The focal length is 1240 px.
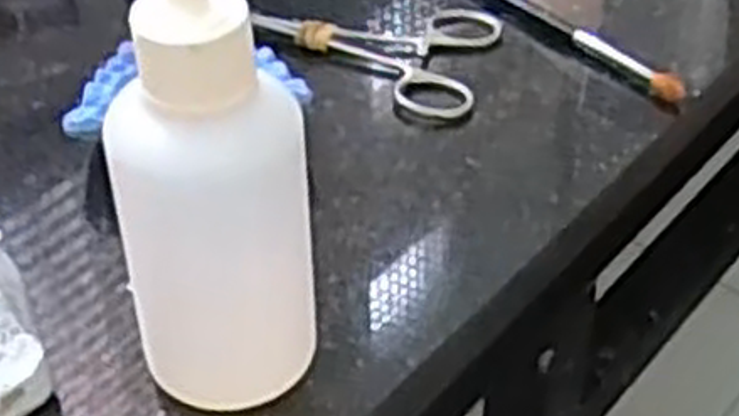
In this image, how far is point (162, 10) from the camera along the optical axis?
0.282 metres

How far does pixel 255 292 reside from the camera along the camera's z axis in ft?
1.050

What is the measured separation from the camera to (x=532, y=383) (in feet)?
1.551

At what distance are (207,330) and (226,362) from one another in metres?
0.011

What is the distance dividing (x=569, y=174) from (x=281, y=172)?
14.2 centimetres

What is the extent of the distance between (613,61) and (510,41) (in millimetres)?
42

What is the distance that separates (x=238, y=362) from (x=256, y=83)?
7.6 centimetres

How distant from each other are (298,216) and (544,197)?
4.59 inches

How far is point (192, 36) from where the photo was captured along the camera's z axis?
0.917ft

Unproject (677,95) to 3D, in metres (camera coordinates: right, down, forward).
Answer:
(0.114, -0.042, 0.455)

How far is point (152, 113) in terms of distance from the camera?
0.295 m

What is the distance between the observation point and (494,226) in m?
0.402

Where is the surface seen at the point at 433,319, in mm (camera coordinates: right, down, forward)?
(19, 33, 371)

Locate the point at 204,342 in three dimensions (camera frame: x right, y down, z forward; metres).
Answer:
(-0.042, 0.035, 0.325)

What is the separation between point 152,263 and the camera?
1.042ft

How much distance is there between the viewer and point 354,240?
15.74 inches

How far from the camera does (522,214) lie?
0.406m

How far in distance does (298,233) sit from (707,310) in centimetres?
129.2
